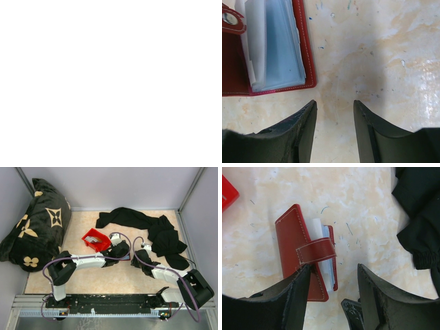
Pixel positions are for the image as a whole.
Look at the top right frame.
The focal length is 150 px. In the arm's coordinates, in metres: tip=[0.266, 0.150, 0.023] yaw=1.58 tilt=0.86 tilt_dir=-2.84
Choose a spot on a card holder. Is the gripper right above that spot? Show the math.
Card holder: pixel (225, 73)
Where the gripper would land: (339, 100)
Offset right in the image ~ -0.077 m
Offset up in the image ~ 0.030 m
Image right, in the arm's axes = (cos(yaw), sin(yaw)) = (cos(1.58), sin(1.58)) = (-0.009, 1.000)
Image up, in the arm's axes = (-sin(yaw), cos(yaw)) = (-1.000, -0.009)
Move = offset right * image right + offset up * image up = -0.077 * (-0.009, 1.000) + 0.030 * (-1.000, -0.009) = (-0.029, -0.077) m
Goal = tip + move = (0.266, 0.150) + (-0.029, -0.077) = (0.237, 0.073) m
Length of the move = sqrt((-0.029)**2 + (-0.077)**2) = 0.082 m
Lined up (within 0.02 m)? 0.082 >= 0.02, so no
